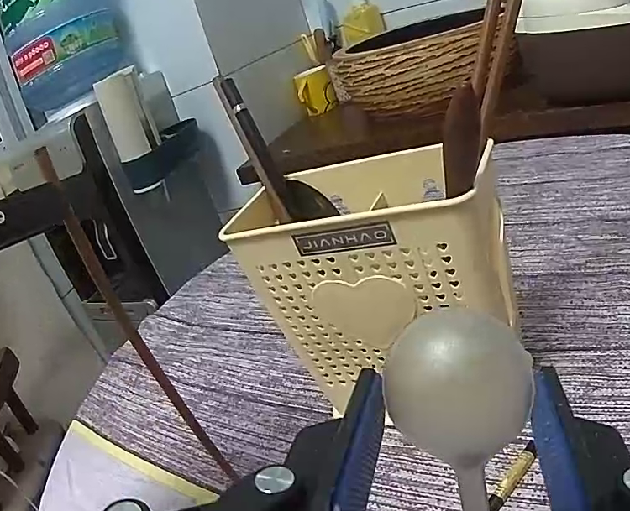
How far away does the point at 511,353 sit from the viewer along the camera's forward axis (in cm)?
11.5

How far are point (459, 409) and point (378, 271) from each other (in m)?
0.139

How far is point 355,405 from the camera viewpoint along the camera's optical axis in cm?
10.8

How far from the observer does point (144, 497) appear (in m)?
0.353

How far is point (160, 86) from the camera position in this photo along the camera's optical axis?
1.097 m

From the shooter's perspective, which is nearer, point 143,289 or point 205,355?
point 205,355

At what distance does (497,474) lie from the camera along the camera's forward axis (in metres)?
0.257

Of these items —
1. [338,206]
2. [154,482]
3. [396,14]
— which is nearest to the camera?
[338,206]

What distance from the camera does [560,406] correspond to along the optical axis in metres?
0.094

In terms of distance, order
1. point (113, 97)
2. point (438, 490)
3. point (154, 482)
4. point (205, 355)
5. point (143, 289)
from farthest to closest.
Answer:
point (143, 289)
point (113, 97)
point (205, 355)
point (154, 482)
point (438, 490)

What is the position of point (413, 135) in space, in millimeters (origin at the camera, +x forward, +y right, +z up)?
(839, 161, 202)

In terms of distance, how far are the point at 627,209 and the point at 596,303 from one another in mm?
136

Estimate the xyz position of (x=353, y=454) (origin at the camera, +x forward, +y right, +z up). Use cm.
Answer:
(9.3, 0.6, -3.8)

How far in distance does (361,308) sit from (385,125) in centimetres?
71.5

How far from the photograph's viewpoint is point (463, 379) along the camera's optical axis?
113 mm

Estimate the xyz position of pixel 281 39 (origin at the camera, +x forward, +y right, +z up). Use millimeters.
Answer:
(1208, -105, 528)

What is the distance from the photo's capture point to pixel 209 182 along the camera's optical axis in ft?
3.963

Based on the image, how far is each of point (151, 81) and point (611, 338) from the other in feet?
3.481

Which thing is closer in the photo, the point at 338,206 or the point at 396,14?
the point at 338,206

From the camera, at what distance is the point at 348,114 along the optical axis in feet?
3.621

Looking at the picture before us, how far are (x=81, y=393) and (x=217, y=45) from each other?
891 millimetres

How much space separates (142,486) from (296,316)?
20.9 centimetres
